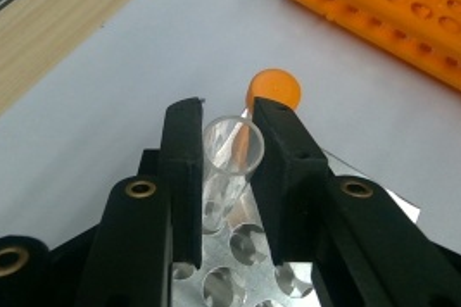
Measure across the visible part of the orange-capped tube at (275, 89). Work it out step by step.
Physical size ~ 2.2 cm
Edges: (248, 92), (301, 87)
Apparent size = sqrt((301 - 248)**2 + (92 - 87)**2) = 53 px
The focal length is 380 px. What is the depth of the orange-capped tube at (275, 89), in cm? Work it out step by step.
Distance from the camera = focal length * physical size / apparent size = 380 * 2.2 / 53 = 15.8 cm
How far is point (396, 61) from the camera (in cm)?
31.9
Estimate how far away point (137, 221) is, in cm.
6.2
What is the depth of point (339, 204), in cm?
6.6
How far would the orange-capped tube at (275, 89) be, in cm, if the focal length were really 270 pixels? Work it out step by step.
Distance from the camera = focal length * physical size / apparent size = 270 * 2.2 / 53 = 11.2 cm
